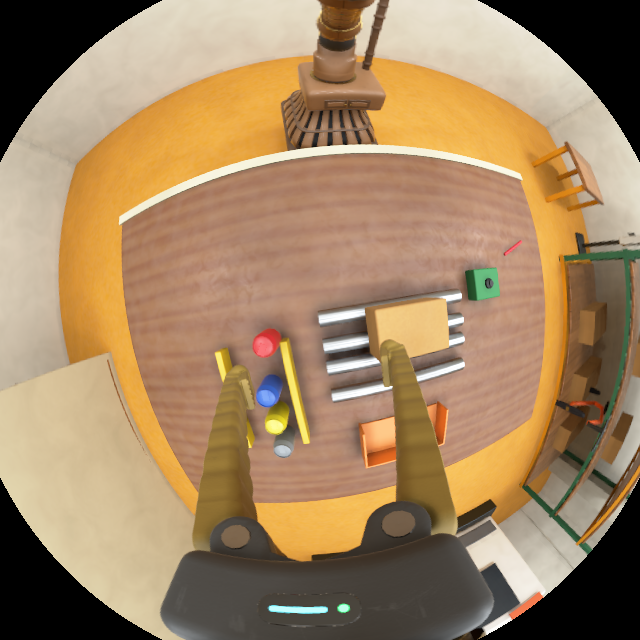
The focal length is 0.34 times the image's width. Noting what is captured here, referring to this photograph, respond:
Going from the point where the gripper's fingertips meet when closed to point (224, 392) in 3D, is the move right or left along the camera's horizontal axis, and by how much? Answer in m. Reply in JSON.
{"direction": "left", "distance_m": 0.076}

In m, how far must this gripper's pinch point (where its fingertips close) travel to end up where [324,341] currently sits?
0.22

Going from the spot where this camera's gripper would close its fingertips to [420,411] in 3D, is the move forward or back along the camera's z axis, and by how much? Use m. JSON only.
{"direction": "back", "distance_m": 0.133}

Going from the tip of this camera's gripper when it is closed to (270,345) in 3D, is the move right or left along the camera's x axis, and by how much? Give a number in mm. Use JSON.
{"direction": "left", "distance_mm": 86}

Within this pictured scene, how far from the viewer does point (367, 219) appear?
450mm

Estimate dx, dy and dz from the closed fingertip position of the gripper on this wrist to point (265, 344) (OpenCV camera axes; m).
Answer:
(-0.096, -0.010, 0.159)

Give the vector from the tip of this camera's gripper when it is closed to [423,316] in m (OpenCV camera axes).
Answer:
(0.193, -0.061, 0.133)

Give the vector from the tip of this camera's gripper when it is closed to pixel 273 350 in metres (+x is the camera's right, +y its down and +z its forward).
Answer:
(-0.082, 0.002, 0.164)

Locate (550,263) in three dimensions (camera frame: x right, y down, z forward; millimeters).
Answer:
(2604, -638, 1350)

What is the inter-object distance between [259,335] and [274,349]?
38mm

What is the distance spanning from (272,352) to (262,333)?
41 mm

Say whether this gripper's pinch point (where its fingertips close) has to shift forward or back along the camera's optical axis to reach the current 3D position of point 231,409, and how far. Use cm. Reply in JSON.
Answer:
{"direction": "back", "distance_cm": 9.7}

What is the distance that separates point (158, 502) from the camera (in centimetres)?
117.4

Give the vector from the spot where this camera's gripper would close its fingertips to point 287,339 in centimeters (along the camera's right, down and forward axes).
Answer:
(-6.4, -1.4, 22.4)

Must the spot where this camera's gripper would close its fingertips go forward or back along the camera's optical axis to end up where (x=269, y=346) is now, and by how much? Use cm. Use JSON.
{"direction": "forward", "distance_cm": 16.0}

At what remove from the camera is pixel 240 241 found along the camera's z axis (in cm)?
44.7

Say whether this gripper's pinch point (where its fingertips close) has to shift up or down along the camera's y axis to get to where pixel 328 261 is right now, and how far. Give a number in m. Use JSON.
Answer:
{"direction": "up", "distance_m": 0.183}

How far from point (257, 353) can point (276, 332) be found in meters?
0.07

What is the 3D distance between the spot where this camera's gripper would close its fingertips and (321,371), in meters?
0.27

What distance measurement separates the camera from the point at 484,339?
19.39 inches
